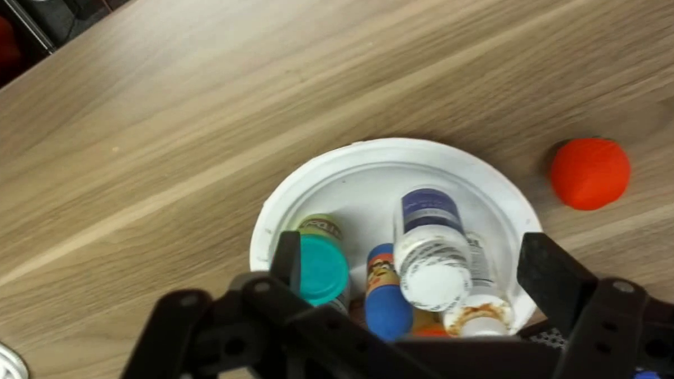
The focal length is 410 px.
- viewer distance to pixel column 429, row 323: 0.301m.
- camera-to-pixel column 285, row 16 distance: 0.257m.
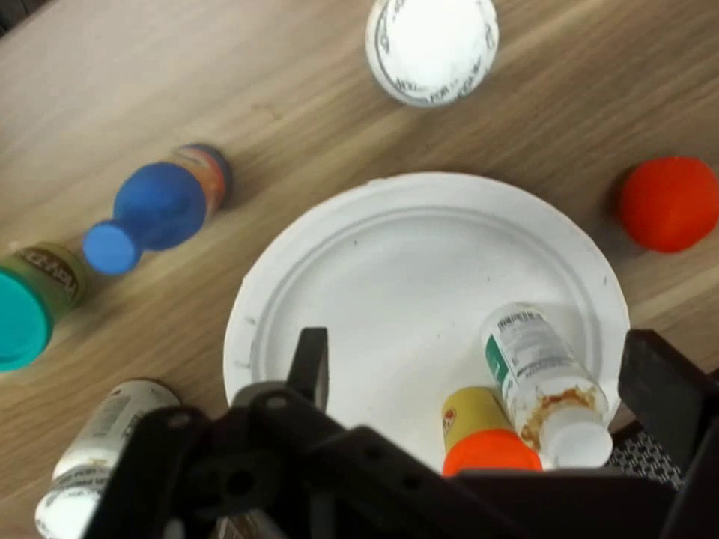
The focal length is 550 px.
- viewer distance to the orange plushie located at column 671, row 203: 0.243m.
- camera-to-white plate located at column 378, row 278 distance: 0.296m.
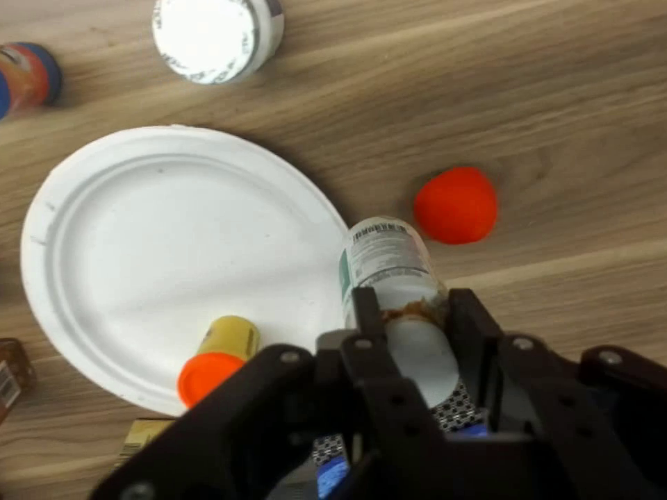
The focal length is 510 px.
- viewer distance to pixel column 554, row 193: 0.309m.
- camera-to-orange plushie located at column 458, row 206 distance: 0.280m.
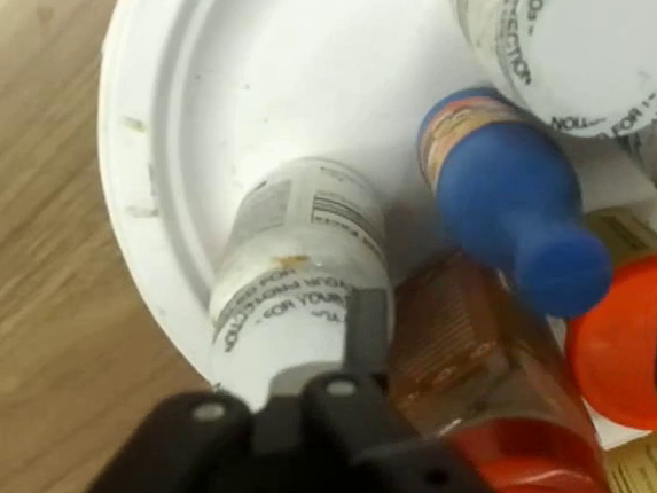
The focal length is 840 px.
- viewer distance to pixel column 259, row 54: 0.241m.
- camera-to-pixel column 630, row 389 distance: 0.218m.
